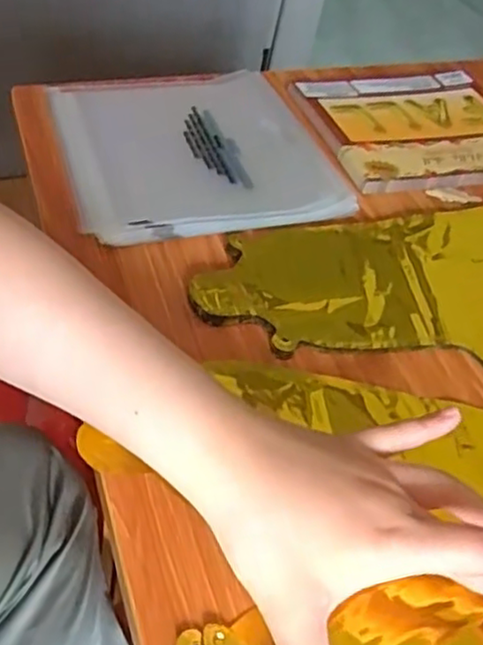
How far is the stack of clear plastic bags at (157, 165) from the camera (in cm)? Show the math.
Edge pixels: (74, 202), (338, 169)
Actual size: about 22.2 cm
Apparent size = sqrt((338 - 74)^2 + (202 - 169)^2) = 266 px
Focal length: about 660 px
Distance = focal length * actual size / apparent size = 660 * 22.2 / 266 = 55.1 cm
